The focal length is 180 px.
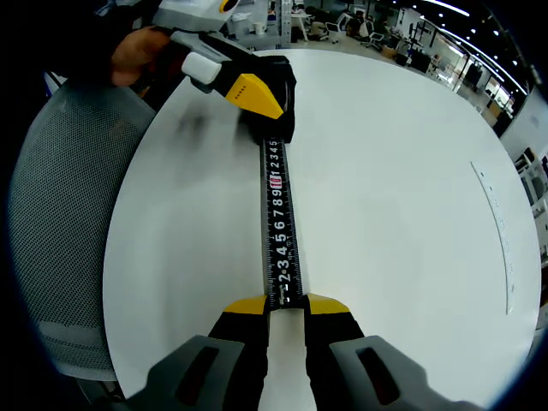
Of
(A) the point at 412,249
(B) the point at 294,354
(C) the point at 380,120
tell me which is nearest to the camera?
(B) the point at 294,354

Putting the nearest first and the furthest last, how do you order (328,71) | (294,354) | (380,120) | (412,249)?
(294,354), (412,249), (380,120), (328,71)

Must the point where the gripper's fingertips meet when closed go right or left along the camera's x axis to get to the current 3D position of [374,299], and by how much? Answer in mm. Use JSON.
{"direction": "right", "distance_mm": 73}

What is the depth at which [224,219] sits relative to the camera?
0.153 metres

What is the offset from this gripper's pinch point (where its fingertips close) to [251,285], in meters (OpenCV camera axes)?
(-0.026, -0.004, 0.004)

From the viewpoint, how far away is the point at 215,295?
126 millimetres

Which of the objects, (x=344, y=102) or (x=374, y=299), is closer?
(x=374, y=299)

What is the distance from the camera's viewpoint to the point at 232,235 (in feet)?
0.483

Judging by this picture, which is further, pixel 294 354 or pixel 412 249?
pixel 412 249

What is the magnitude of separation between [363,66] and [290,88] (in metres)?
0.376

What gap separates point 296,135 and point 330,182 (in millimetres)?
71

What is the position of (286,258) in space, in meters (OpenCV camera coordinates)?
(0.004, 0.034, 0.126)

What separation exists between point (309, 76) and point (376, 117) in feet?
0.502

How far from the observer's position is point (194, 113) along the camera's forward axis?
22.8cm

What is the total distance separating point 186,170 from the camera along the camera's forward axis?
0.586ft

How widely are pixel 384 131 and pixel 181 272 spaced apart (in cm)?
28.7

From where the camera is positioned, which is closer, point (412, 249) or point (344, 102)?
point (412, 249)

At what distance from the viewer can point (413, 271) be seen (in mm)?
128

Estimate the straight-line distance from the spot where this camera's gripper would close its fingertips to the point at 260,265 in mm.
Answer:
29

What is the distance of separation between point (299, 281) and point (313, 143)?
14.4 cm

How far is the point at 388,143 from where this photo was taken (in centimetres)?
19.2

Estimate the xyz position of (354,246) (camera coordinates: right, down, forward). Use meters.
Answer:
(0.061, 0.030, 0.141)

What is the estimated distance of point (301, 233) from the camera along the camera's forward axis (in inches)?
5.77

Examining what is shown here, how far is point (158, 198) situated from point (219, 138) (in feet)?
0.326

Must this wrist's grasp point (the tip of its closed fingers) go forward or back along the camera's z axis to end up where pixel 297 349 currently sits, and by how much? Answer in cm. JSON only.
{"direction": "back", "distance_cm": 1.9}

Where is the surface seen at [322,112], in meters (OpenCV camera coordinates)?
(0.056, -0.132, 0.215)

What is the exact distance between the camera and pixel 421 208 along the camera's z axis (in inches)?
6.04
